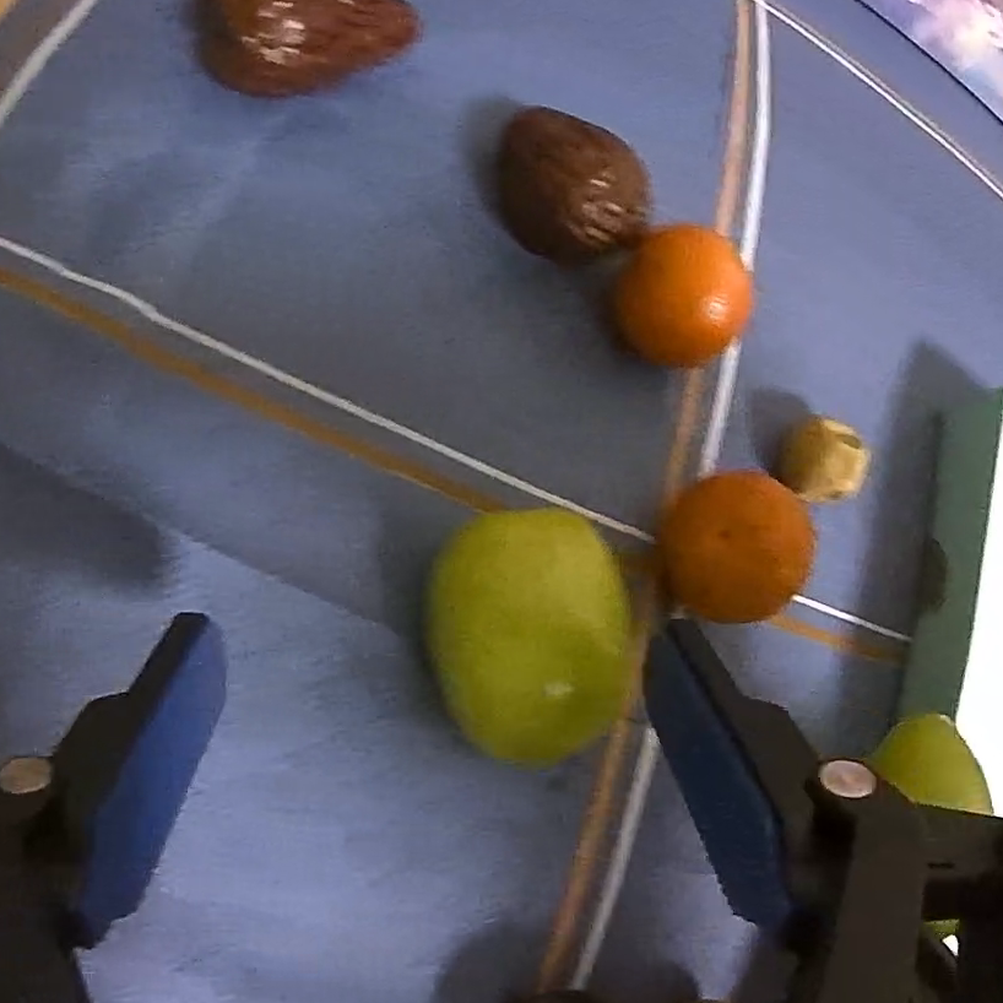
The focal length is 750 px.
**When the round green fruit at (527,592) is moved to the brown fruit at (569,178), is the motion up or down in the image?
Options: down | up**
up

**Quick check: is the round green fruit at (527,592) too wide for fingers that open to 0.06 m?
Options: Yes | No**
No

